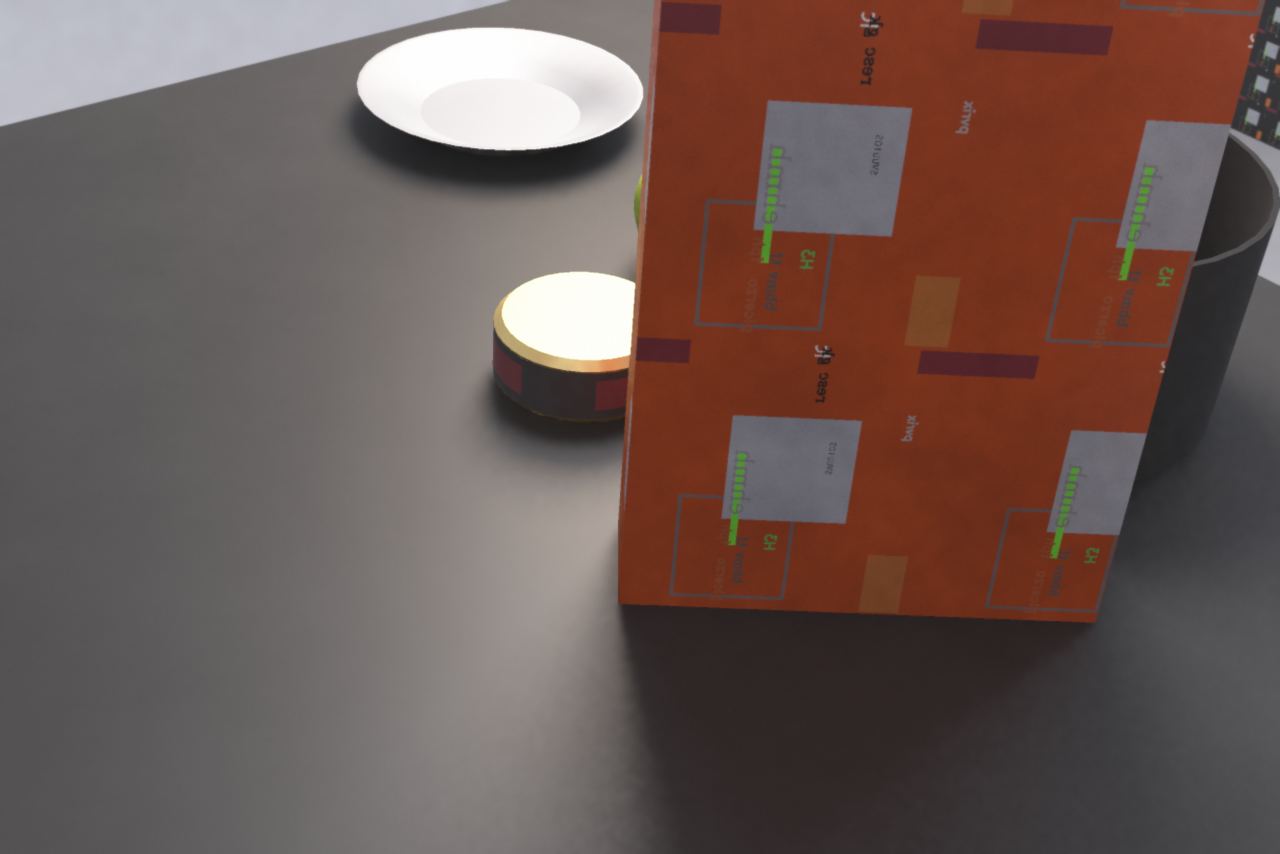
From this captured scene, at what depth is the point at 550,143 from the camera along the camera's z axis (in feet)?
3.437

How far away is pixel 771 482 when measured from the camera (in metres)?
0.700

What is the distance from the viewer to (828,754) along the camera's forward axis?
0.673 m

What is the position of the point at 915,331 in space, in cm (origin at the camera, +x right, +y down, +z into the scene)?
(10.0, -3.5, 66.0)

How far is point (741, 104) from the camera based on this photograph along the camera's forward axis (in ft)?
1.994

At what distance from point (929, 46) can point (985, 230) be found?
0.074 meters

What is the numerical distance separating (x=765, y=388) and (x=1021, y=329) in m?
0.095

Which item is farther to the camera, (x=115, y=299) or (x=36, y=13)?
(x=36, y=13)

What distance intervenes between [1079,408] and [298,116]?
56.8 cm

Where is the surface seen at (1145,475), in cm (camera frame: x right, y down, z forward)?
(23.0, 2.2, 82.8)

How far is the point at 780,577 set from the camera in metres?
0.727

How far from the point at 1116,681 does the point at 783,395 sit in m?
0.179

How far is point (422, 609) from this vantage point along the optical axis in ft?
2.380

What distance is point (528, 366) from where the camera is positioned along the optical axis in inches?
32.42

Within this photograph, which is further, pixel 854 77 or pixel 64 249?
pixel 64 249

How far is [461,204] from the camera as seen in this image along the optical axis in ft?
3.282

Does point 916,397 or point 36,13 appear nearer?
point 916,397

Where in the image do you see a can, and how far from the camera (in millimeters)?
[566,346], 825 millimeters
